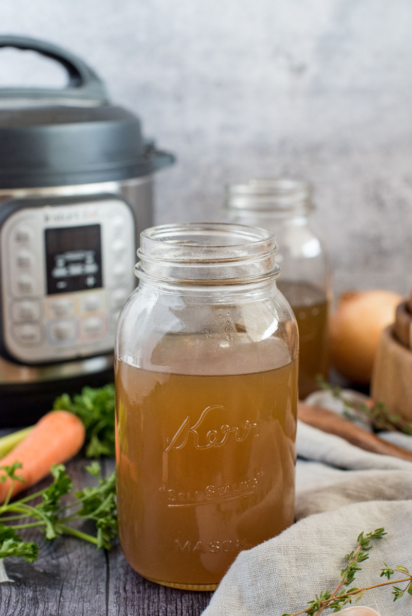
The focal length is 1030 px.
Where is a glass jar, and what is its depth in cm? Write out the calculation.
Position in the image: (204, 403)
Opposite edges: (194, 588), (214, 224)
Size in pixels = sqrt((214 - 194)**2 + (588 - 224)**2) = 365 px
Real size ~ 18.7 cm
Depth = focal length * real size / size in pixels = 1030 * 18.7 / 365 = 52.8 cm
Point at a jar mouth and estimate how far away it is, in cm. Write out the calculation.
Position in the image: (207, 253)
Opposite edges: (137, 253), (275, 253)
Size in pixels = 275 - 137 = 138 px
Real size ~ 7.0 cm
Depth = focal length * real size / size in pixels = 1030 * 7.0 / 138 = 52.2 cm
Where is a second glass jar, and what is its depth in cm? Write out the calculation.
Position in the image: (293, 262)
Opposite edges: (268, 179), (325, 377)
Size in pixels = sqrt((325 - 268)**2 + (377 - 179)**2) = 206 px
Real size ~ 15.6 cm
Depth = focal length * real size / size in pixels = 1030 * 15.6 / 206 = 78.0 cm
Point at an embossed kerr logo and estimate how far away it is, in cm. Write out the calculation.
Position in the image: (210, 430)
Opposite edges: (173, 436), (256, 424)
Size in pixels = sqrt((256 - 173)**2 + (436 - 424)**2) = 84 px
Real size ~ 4.3 cm
Depth = focal length * real size / size in pixels = 1030 * 4.3 / 84 = 52.7 cm
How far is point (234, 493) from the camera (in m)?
0.53
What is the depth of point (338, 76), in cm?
89.3
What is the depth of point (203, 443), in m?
0.52
